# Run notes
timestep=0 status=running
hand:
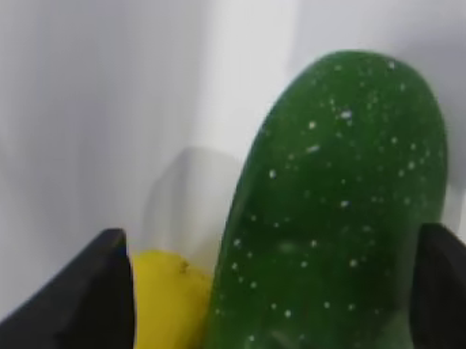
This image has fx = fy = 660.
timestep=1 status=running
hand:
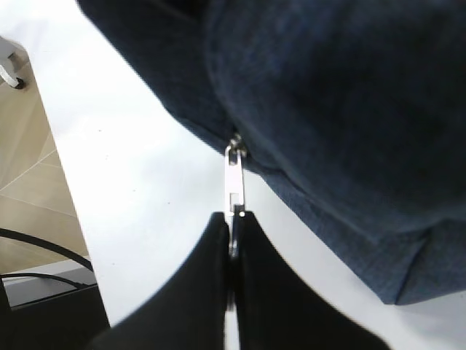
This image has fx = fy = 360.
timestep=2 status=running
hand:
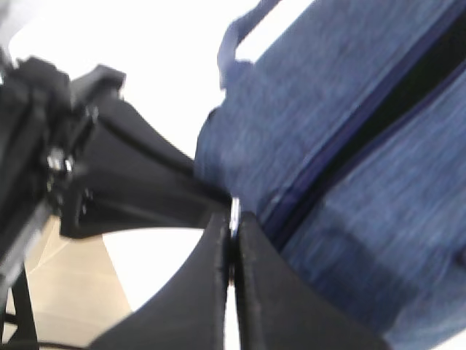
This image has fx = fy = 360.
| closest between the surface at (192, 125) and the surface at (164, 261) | the surface at (164, 261) |
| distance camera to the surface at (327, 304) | 7 cm |
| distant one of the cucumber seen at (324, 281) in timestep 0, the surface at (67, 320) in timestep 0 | the cucumber seen at (324, 281) in timestep 0 |
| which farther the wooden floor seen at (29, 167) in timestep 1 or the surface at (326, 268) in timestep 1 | the wooden floor seen at (29, 167) in timestep 1 |
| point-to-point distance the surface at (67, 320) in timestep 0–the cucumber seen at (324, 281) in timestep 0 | 5 cm |
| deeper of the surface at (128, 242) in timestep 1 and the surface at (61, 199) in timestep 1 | the surface at (61, 199) in timestep 1 |
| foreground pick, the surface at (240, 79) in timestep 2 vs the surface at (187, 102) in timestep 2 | the surface at (240, 79) in timestep 2 |
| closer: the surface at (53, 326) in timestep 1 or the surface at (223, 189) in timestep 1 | the surface at (223, 189) in timestep 1 |
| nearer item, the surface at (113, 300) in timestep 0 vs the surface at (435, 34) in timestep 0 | the surface at (113, 300) in timestep 0 |
